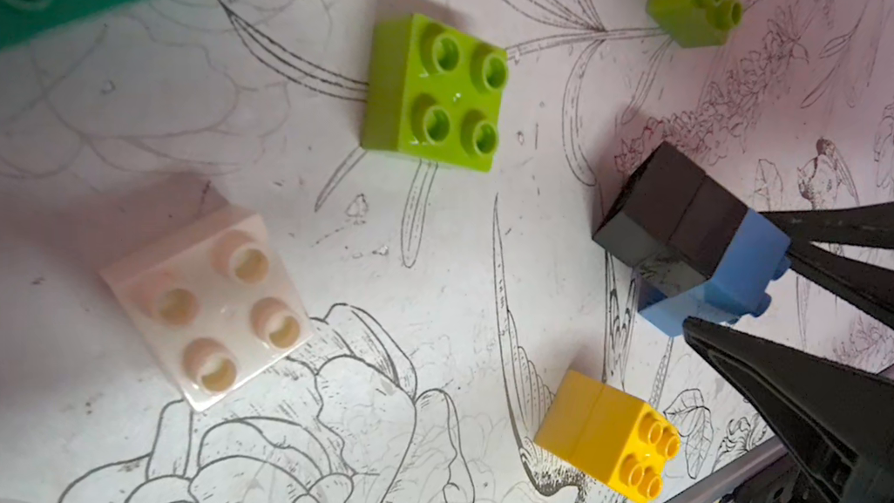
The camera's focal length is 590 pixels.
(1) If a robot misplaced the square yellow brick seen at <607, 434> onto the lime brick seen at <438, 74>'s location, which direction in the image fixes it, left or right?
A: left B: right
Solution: B
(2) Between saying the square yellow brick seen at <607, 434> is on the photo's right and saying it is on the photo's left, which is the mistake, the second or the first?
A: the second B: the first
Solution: A
